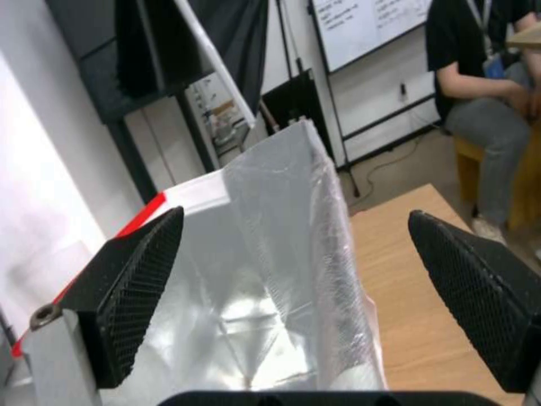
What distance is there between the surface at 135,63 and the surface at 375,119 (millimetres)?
Best guess: 2312 millimetres.
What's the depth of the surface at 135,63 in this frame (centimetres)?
It's roughly 82.4 centimetres from the lens.
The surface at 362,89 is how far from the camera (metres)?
About 2.550 metres from the camera.
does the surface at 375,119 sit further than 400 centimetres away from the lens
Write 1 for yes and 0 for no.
0
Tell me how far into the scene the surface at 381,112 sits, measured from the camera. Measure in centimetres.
Around 261.1 centimetres.
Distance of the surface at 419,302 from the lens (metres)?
0.417 metres or so.
